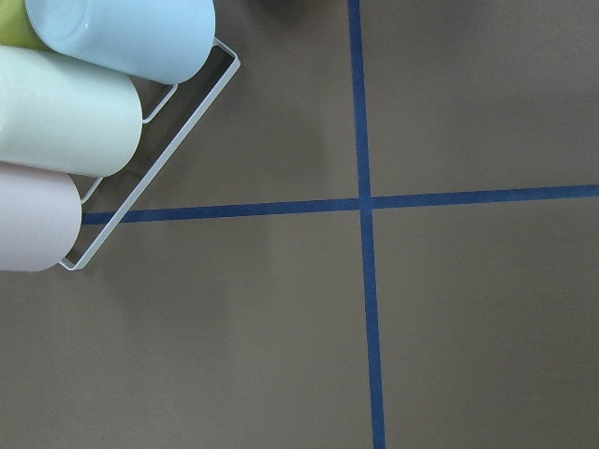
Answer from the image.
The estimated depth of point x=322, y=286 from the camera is 362 mm.
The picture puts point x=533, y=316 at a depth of 352 mm.
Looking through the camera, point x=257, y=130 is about 369 mm away.
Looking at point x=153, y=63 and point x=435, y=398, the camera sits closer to point x=153, y=63.
